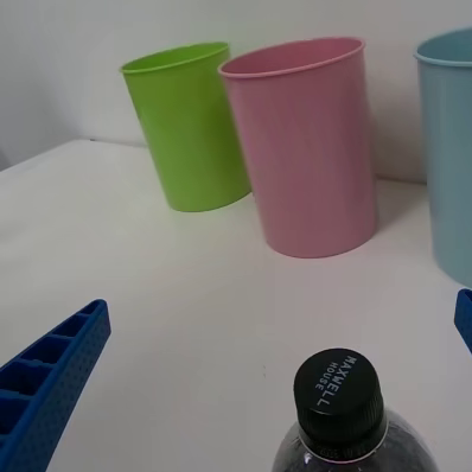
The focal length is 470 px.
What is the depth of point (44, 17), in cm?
102.9
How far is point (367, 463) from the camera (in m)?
0.16
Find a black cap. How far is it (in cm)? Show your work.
Position in the image: (340, 399)
Endpoints: (297, 411), (381, 397)
Apparent size = sqrt((381 - 297)^2 + (411 - 397)^2) = 85 px
Physical size: about 2.9 cm
Distance from the camera = focal length * physical size / apparent size = 470 * 2.9 / 85 = 16.0 cm
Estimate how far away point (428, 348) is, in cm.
39.5
